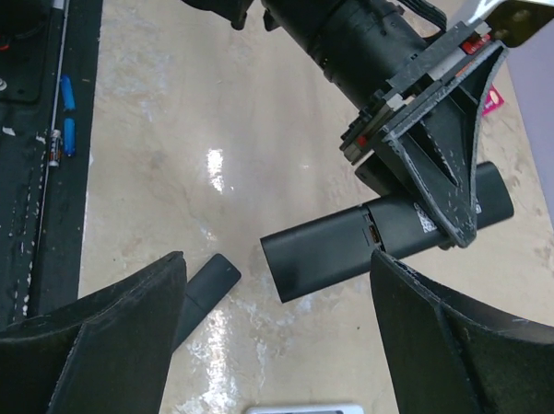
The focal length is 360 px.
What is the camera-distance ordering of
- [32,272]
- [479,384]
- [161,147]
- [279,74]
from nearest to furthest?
[479,384] → [32,272] → [161,147] → [279,74]

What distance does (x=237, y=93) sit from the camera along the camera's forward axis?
47.5 cm

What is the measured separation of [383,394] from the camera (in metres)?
0.415

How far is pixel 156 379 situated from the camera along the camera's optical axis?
11.1 centimetres

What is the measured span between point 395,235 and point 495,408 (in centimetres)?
15.4

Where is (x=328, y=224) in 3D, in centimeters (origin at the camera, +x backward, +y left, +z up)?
(-21.0, -3.0, -1.0)

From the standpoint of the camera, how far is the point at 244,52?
0.498m

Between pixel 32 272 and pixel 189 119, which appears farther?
pixel 189 119

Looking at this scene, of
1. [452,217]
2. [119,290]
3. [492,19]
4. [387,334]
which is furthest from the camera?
[492,19]

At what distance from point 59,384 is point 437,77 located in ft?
0.735

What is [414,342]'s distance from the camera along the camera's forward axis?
98 millimetres

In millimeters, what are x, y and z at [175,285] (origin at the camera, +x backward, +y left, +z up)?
(-132, 37, -29)

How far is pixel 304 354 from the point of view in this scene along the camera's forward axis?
0.400 meters

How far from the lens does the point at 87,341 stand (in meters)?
0.072

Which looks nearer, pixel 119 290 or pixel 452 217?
pixel 119 290

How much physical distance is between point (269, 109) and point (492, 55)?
1.002 ft

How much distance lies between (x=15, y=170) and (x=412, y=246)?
0.376 meters

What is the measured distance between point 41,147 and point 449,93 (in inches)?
15.03

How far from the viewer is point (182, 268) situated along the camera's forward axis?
0.471ft

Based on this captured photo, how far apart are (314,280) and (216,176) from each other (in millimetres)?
258

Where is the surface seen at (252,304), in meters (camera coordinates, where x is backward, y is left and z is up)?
(-0.398, 0.027, -0.108)

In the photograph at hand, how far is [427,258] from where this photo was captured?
493 mm

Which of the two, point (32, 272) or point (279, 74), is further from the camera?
point (279, 74)
